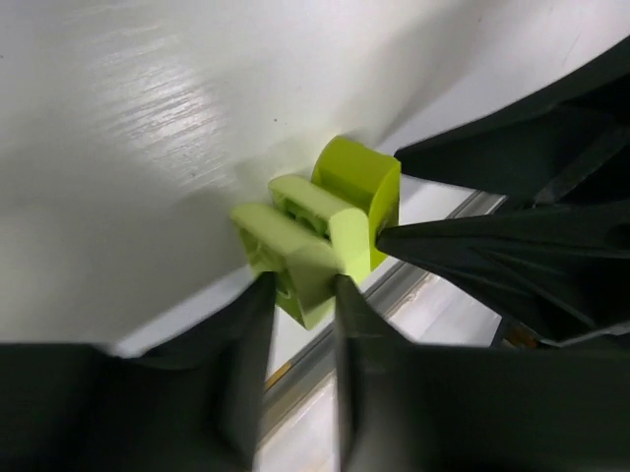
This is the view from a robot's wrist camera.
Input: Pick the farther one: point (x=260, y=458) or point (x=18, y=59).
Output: Point (x=260, y=458)
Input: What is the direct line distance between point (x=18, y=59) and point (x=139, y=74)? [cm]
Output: 2.4 centimetres
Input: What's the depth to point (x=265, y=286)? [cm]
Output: 12.7 centimetres
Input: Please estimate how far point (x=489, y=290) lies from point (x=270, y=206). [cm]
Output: 9.3 centimetres
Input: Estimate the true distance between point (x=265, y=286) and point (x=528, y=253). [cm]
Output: 9.0 centimetres
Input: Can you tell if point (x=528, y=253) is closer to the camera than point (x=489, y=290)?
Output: Yep
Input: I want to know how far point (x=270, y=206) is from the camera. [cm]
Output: 14.4 centimetres
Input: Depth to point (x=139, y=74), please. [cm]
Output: 9.4 centimetres
